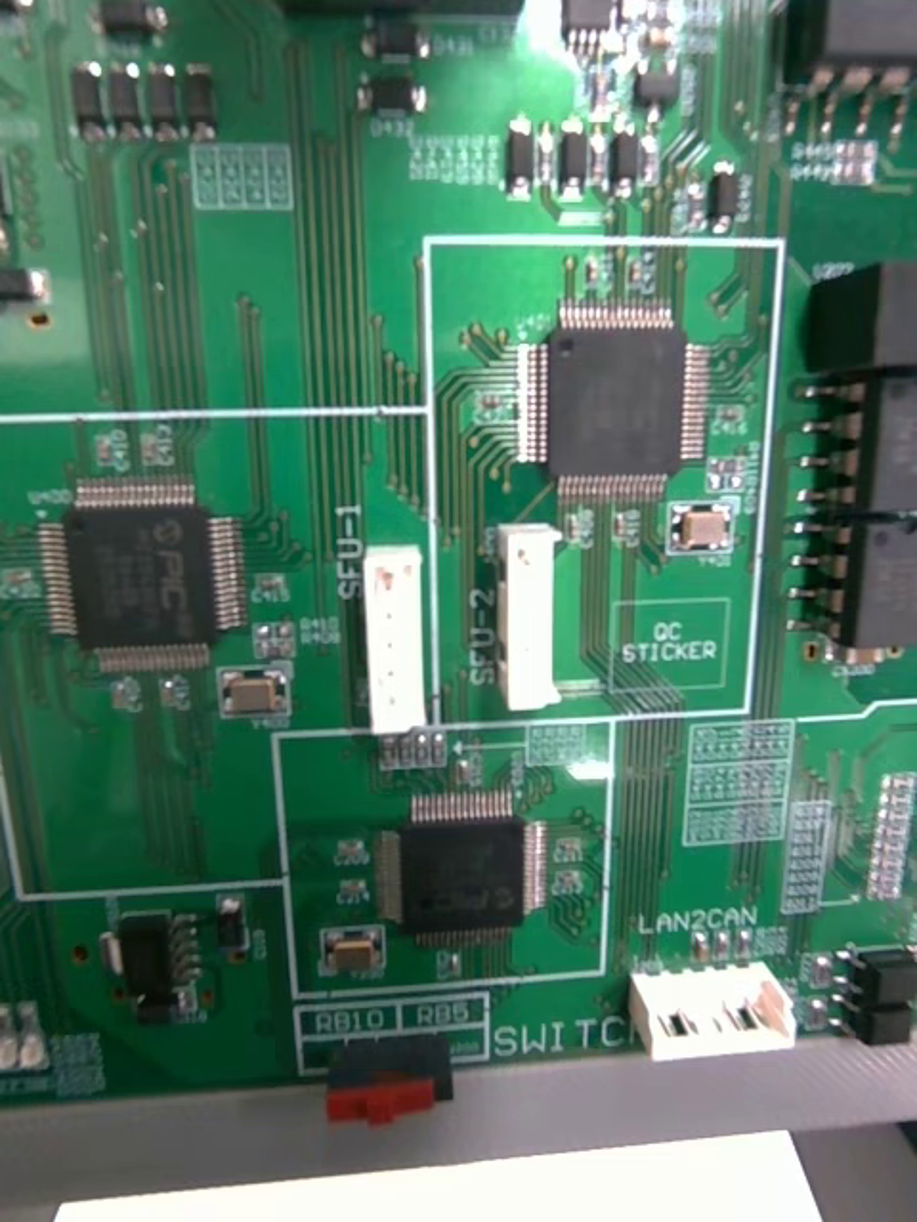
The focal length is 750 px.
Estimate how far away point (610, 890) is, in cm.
6.3
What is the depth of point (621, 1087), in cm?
6.8
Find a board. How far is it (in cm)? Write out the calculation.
Location: (276, 673)
Edge pixels: (458, 14), (458, 1068)
Span in pixels = 1068 − 14 = 1054 px
Physical span ≈ 8.0 cm
Depth = focal length × physical span ÷ span in pixels = 750 × 8.0 ÷ 1054 = 5.7 cm
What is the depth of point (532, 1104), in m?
0.067
